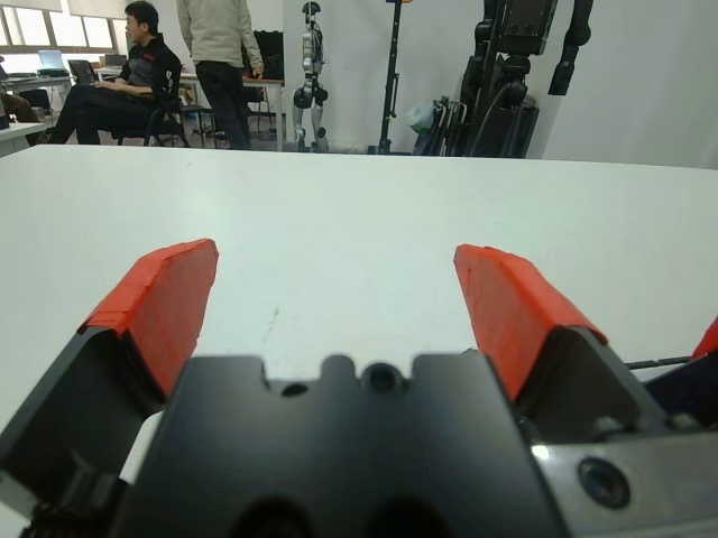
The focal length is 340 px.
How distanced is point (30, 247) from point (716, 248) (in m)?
0.669

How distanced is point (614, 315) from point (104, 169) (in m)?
0.605

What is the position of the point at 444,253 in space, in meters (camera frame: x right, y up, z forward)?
(0.098, 0.026, 0.310)

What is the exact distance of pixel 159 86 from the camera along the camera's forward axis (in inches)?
93.50

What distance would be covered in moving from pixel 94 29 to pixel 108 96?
267.9cm

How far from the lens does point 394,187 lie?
1.539ft

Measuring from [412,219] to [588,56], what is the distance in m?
2.737

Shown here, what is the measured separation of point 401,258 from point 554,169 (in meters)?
0.484

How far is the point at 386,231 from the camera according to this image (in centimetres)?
34.5

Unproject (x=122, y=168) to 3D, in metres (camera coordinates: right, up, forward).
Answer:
(-0.309, 0.163, 0.485)

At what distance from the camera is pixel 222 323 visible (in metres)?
0.216

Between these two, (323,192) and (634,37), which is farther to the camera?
(634,37)

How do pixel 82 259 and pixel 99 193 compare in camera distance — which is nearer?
pixel 82 259

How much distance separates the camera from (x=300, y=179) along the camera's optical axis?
1.581 feet

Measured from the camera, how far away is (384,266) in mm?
288

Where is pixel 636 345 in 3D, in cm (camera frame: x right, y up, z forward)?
(19.2, -4.1, 21.4)

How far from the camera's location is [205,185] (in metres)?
0.440

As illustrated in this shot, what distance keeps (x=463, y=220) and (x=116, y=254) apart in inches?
13.53

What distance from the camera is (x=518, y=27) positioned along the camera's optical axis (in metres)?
1.449

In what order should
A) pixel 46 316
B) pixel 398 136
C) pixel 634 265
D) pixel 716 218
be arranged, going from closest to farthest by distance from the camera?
pixel 46 316 → pixel 634 265 → pixel 716 218 → pixel 398 136

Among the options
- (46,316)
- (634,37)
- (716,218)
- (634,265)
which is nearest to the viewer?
(46,316)

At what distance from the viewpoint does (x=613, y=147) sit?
236.6 cm
